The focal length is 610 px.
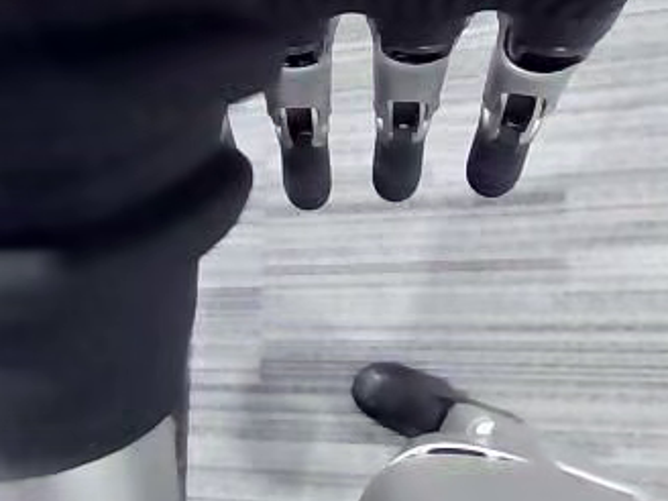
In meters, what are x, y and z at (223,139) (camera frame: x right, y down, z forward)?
(-0.011, -0.011, 0.063)

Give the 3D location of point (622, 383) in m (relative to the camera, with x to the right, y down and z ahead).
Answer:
(0.278, 0.129, 0.573)

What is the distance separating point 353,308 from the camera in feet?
2.179

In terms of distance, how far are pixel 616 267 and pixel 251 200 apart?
1.313 ft

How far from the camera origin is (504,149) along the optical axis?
17.7 cm

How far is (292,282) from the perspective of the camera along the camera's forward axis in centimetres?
69.0

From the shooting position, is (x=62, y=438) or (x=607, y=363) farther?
(x=607, y=363)

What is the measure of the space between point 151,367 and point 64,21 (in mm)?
38

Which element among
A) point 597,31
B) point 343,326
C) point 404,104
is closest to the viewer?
point 597,31

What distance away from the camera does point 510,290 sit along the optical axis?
614 millimetres

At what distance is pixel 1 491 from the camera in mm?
64

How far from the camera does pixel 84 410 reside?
0.204 ft

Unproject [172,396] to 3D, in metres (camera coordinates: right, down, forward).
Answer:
(-0.019, 0.017, 0.073)

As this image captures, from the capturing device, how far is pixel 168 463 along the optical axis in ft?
0.255

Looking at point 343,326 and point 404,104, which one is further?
point 343,326

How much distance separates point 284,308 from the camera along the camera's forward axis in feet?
2.264

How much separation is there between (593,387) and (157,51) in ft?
2.020

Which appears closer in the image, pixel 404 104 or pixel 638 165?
pixel 404 104

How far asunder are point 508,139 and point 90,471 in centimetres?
13.9

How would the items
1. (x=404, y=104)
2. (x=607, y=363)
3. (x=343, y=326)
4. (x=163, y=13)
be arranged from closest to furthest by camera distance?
(x=163, y=13), (x=404, y=104), (x=607, y=363), (x=343, y=326)

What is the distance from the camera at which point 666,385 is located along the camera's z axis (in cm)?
56.1

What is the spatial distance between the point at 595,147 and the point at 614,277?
0.132 meters

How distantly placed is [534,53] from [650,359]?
1.780 feet
